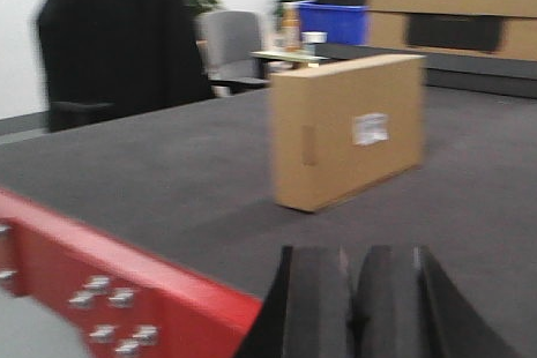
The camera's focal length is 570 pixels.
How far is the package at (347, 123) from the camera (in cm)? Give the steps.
Real size ≈ 15.1 cm
Edge pixels: (345, 61), (350, 194)
Apparent size = √((350 − 345)² + (194 − 61)²) = 133 px
Distance = focal length × real size ÷ apparent size = 570 × 15.1 ÷ 133 = 64.7 cm
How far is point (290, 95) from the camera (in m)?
0.560
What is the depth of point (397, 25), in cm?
130.8
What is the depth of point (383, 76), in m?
0.655
